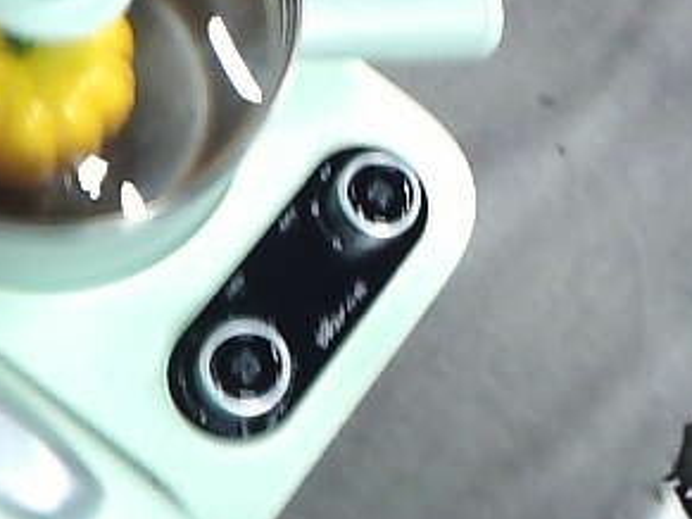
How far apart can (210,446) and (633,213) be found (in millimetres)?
242

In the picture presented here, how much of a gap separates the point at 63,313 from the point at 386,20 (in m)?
0.16

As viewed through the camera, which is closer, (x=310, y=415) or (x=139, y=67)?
(x=139, y=67)

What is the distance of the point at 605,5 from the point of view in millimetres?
542

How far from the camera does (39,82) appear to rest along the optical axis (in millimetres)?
333

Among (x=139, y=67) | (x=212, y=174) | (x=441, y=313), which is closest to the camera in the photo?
(x=212, y=174)

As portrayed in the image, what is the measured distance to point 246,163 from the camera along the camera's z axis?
417 mm

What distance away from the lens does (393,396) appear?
0.47 metres

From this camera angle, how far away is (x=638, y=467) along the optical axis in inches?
19.29

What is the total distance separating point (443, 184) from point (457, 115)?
82 mm

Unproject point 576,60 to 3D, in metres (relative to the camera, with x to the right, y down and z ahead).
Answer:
(0.112, -0.097, 0.531)

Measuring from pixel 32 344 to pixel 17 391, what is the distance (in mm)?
19

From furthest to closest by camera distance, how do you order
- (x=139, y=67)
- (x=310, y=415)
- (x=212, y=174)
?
(x=310, y=415) > (x=139, y=67) > (x=212, y=174)

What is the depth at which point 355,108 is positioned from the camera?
1.422ft

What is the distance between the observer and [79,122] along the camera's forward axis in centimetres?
34.1

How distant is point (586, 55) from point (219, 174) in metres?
0.27

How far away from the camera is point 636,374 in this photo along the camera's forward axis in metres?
0.50

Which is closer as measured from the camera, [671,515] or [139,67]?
[139,67]

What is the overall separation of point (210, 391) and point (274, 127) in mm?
108

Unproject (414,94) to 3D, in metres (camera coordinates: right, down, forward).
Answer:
(0.032, -0.078, 0.505)

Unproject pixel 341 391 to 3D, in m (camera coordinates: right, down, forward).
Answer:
(-0.002, 0.049, 0.406)

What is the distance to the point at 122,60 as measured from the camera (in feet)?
1.15

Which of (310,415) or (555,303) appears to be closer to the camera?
(310,415)
